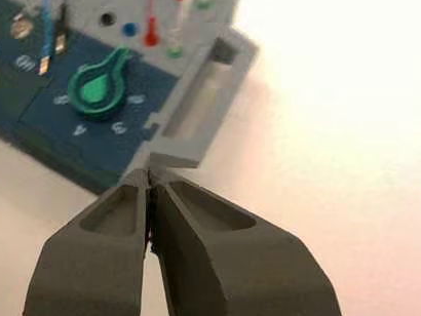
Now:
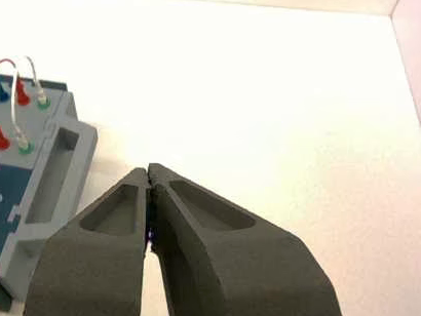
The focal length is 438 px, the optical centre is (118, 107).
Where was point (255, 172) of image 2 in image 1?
[418, 141]
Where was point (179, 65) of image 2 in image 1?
out of view
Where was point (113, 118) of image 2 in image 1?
[266, 34]
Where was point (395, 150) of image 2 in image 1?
out of view
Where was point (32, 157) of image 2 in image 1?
[181, 63]
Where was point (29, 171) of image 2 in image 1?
[175, 78]
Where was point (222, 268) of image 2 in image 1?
on the gripper
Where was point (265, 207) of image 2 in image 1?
[418, 184]
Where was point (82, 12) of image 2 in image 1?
out of view
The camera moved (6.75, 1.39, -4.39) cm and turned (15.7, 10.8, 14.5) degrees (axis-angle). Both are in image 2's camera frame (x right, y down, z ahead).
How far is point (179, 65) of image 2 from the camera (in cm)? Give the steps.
Same point in image 1: out of view, so can't triangulate
Depth by eye ≈ 60.7 cm
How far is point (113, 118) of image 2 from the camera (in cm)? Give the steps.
Same point in image 1: (266, 34)
Lens distortion: small
Corrected for the turn = (266, 34) rotated by (-15.7, -10.8, -14.5) degrees = (171, 132)
Parallax in x = 171 − 113 = 58 px
Pixels from centre = 171 − 118 = 53 px
Depth = (focal length × move right − pixels from centre × move ahead) / parallax = (438 × 6.75 − 53 × (-4.39)) / 58 = (2956.5 − (-232.67)) / 58 = 3189.17 / 58 = 55.0 cm
